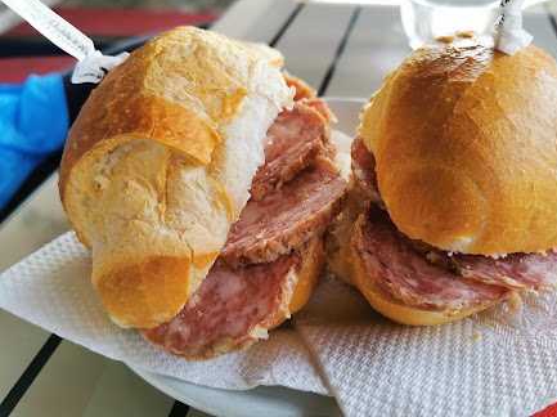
In reality, the sandwich half at pixel (201, 192) is 8.5 centimetres wide.
The z-distance from the camera to the pink meat at pixel (227, 309) is 26.3 centimetres.
